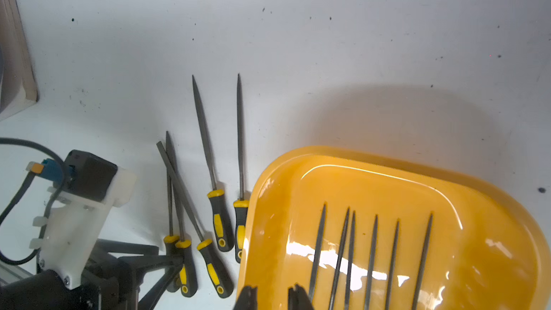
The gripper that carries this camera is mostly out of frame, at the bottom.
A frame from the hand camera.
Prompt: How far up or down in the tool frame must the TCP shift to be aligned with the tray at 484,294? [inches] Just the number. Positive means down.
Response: 2.2

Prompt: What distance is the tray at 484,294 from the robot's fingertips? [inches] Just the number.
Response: 6.4

